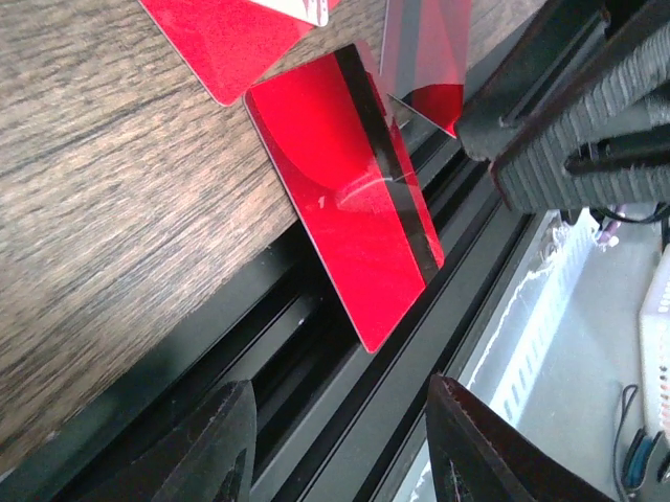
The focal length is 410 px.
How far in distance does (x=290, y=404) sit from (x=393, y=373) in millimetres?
41

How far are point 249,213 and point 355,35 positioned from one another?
0.068 metres

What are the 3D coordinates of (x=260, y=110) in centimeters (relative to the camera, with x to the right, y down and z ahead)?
(-2.0, -3.6, 10.1)

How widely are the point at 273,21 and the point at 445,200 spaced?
99 millimetres

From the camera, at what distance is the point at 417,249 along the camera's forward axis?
148 mm

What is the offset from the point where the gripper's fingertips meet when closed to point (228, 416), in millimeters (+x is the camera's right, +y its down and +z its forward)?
(-22, -4, -17)

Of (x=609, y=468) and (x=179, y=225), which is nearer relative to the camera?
(x=179, y=225)

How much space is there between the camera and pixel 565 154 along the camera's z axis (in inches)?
3.79

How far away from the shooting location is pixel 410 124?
0.493ft

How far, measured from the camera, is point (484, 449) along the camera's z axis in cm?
6.4

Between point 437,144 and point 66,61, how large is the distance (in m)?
0.136

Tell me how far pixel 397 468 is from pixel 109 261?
118 millimetres

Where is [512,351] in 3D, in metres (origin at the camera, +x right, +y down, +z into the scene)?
(0.089, 0.050, 0.209)

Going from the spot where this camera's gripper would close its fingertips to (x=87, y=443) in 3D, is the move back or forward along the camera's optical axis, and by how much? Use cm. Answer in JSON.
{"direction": "back", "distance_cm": 1.8}

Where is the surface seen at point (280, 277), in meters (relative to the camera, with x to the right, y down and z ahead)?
(-0.016, 0.006, 0.114)

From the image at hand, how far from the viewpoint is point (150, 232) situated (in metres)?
0.083

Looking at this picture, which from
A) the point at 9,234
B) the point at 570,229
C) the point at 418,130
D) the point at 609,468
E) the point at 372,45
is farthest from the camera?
the point at 609,468

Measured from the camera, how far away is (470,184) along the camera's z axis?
0.181 meters

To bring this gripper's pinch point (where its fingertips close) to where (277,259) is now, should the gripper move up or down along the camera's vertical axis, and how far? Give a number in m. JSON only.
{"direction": "up", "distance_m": 0.033}

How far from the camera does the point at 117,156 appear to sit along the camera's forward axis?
78mm

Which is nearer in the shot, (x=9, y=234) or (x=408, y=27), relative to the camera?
(x=9, y=234)

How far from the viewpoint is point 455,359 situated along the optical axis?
0.567 feet

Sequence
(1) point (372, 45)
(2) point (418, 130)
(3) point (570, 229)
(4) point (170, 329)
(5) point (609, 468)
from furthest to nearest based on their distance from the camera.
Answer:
1. (5) point (609, 468)
2. (3) point (570, 229)
3. (2) point (418, 130)
4. (1) point (372, 45)
5. (4) point (170, 329)

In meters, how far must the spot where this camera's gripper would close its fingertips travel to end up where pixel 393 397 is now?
0.053

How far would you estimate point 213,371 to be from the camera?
101 millimetres

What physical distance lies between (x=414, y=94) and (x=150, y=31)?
3.71 inches

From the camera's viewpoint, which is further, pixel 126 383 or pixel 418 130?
pixel 418 130
